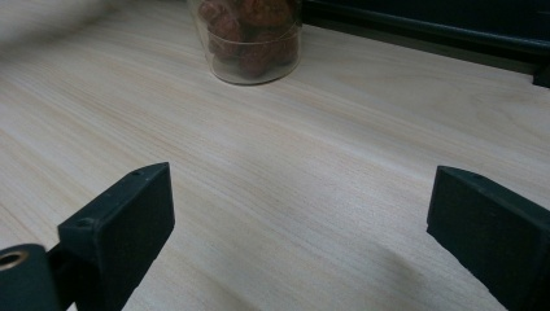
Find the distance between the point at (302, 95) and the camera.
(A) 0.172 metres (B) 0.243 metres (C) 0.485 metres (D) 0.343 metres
(A) 0.172 metres
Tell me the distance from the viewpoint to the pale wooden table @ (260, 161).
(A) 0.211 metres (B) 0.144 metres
(B) 0.144 metres
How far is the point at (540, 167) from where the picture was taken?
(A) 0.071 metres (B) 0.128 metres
(B) 0.128 metres
